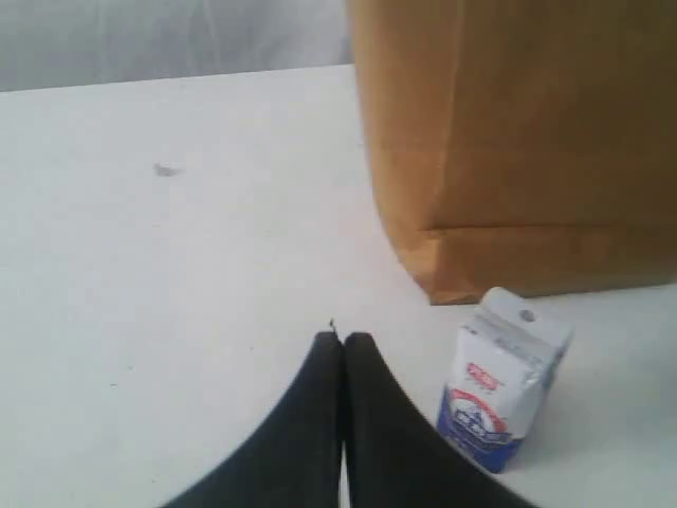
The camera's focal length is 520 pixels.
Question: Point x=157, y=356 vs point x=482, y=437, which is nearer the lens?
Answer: point x=482, y=437

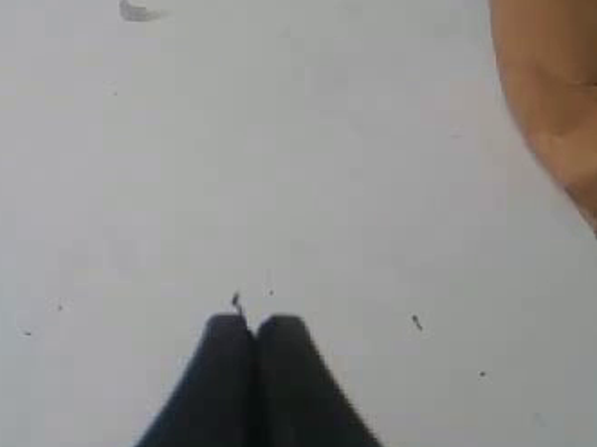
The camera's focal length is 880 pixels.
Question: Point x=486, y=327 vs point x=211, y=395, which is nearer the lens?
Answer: point x=211, y=395

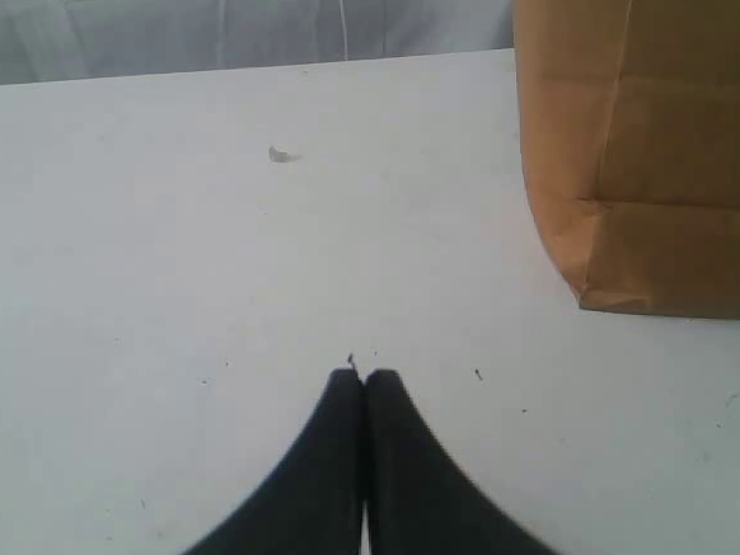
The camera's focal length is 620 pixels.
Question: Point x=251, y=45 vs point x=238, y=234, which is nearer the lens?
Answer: point x=238, y=234

